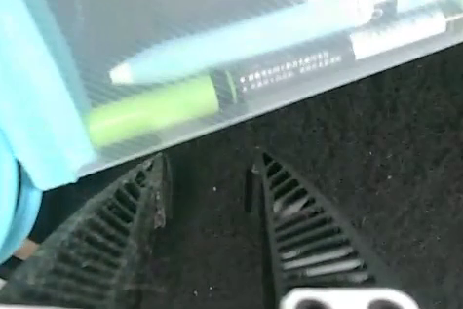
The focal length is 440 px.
End to end, the white tag at (373, 41) spans about 3.5 cm.
The z-distance from the camera to the white tag at (373, 41) is 15.1 cm.
